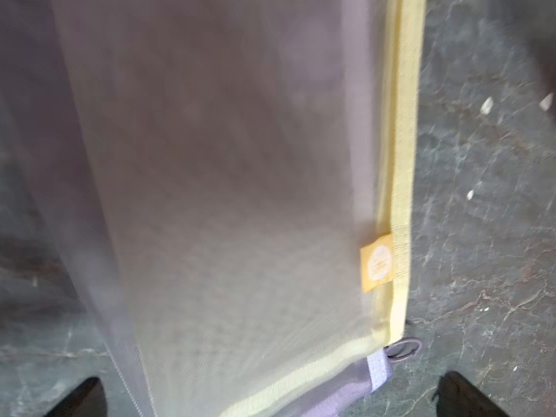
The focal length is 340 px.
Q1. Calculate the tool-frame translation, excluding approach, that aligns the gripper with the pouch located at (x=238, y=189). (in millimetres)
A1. 13mm left; 36mm up.

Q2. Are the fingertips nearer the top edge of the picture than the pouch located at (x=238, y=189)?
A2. No.

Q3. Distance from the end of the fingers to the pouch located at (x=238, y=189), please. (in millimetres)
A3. 63mm.

